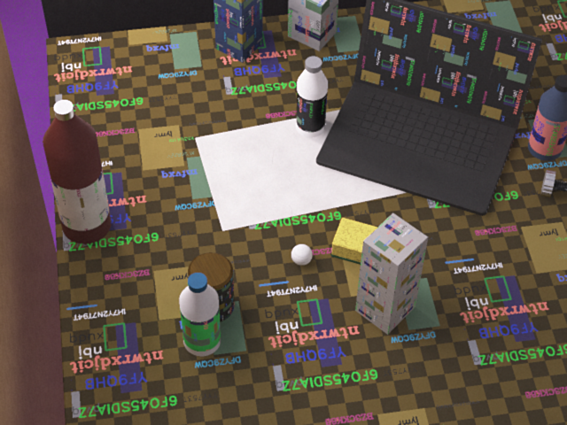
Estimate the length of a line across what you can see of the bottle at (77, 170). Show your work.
True size: about 8.4 cm
Endpoints: (51, 176), (101, 166)
Size in the image = sqrt((101 - 51)^2 + (176 - 166)^2) = 51 px
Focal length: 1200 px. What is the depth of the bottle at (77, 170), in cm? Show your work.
Depth = focal length * true size / size in the image = 1200 * 8.4 / 51 = 197.6 cm
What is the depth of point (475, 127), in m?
2.275
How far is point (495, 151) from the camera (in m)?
2.239
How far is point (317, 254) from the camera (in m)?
2.108
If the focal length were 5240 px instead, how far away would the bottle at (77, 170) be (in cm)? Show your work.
Depth = focal length * true size / size in the image = 5240 * 8.4 / 51 = 863.1 cm
